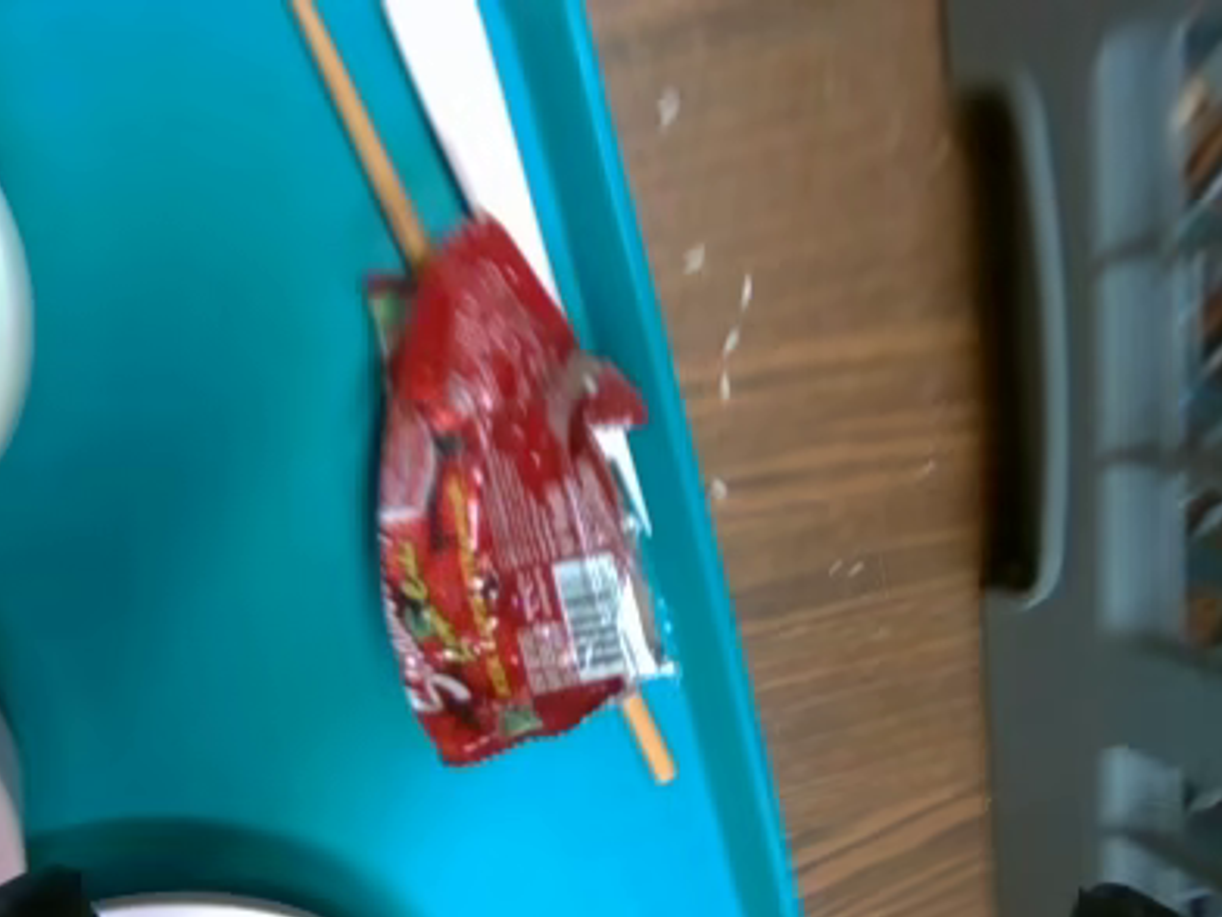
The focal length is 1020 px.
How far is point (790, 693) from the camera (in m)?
0.328
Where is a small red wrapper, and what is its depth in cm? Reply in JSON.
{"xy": [506, 550], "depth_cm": 25.3}
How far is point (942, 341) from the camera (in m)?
0.311
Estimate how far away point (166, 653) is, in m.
0.271
